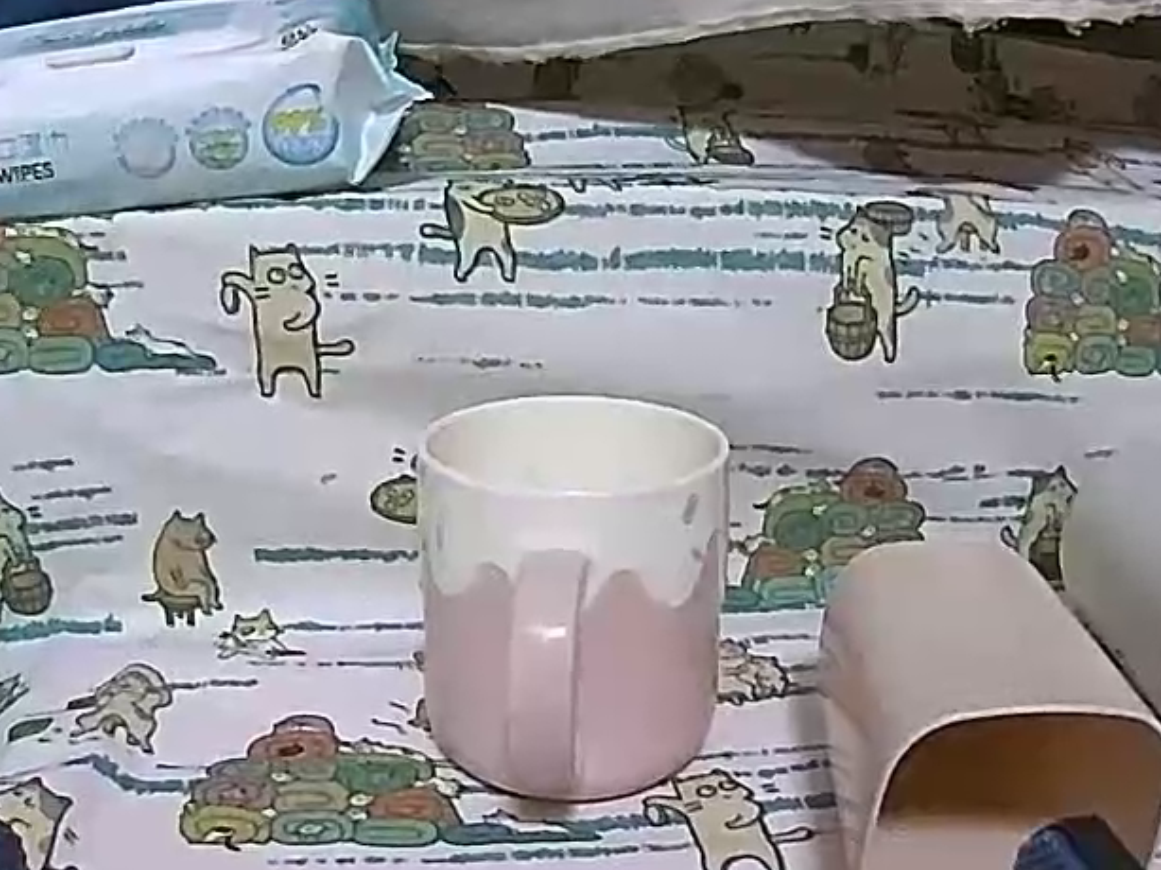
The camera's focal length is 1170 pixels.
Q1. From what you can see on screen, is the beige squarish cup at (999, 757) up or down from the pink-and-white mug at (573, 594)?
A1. Down

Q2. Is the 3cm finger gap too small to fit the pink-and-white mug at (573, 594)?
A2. Yep

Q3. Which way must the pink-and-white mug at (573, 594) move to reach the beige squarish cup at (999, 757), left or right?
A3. Right

